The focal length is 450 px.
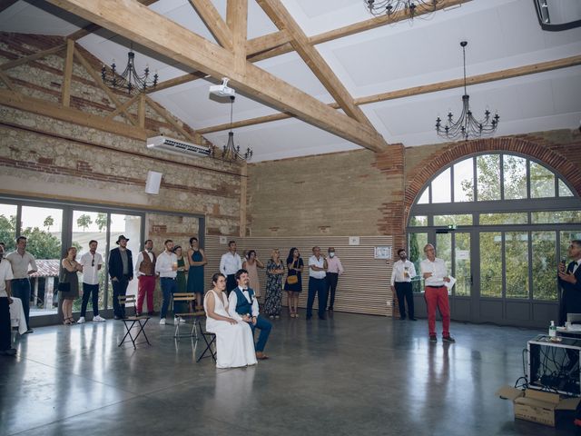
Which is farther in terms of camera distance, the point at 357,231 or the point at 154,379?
the point at 357,231

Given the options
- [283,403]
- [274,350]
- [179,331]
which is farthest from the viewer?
[179,331]

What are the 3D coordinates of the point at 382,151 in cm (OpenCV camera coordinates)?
(221, -160, 1078)

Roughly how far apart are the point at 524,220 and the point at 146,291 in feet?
27.0

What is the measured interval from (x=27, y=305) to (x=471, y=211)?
29.4ft

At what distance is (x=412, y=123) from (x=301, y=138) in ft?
9.61

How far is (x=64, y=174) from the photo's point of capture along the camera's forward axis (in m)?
8.94

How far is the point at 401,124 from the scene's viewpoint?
9.98 meters

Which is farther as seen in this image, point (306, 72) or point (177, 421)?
point (306, 72)

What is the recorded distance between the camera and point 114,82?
23.9 feet

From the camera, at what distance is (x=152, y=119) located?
11.0 m

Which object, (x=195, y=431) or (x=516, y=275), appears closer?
(x=195, y=431)

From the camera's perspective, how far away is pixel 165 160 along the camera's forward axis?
35.8 ft

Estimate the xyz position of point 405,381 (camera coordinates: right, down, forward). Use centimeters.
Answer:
(137, 194, 534)

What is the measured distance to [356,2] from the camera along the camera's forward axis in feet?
23.7

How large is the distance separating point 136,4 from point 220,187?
765cm

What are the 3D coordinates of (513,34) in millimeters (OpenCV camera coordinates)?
(3596, -2952, 7246)

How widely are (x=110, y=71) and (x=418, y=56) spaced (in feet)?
21.9

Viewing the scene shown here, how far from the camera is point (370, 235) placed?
1092 cm

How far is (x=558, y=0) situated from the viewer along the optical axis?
4.48m

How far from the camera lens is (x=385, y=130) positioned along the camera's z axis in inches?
404

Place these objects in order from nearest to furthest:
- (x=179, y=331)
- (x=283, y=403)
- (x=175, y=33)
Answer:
(x=283, y=403), (x=175, y=33), (x=179, y=331)

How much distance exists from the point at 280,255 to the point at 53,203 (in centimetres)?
584
